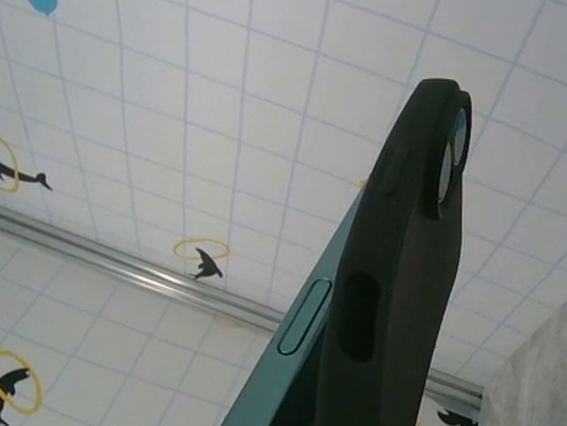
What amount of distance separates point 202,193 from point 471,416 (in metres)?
0.548

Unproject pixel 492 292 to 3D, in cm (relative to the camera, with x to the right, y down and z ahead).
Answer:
(27.5, 10.5, 71.3)

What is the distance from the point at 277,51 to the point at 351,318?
1.715ft

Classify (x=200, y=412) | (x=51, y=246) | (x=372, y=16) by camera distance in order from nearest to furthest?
1. (x=372, y=16)
2. (x=200, y=412)
3. (x=51, y=246)

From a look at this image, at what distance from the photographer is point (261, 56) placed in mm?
596

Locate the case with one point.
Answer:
(409,265)

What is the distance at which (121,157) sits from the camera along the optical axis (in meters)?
0.791

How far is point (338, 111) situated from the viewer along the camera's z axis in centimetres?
60.8

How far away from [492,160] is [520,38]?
0.137 meters

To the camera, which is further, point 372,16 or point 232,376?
point 232,376

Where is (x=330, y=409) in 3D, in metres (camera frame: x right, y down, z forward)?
(0.007, 0.030, 0.085)

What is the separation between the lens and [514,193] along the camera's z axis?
0.593 m

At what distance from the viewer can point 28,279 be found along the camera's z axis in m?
0.936

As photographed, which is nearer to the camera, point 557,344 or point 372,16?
point 372,16

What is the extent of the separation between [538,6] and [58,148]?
645 mm

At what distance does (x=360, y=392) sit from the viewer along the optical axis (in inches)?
3.39

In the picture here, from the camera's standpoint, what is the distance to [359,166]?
649 mm

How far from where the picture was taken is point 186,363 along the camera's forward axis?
0.881 m
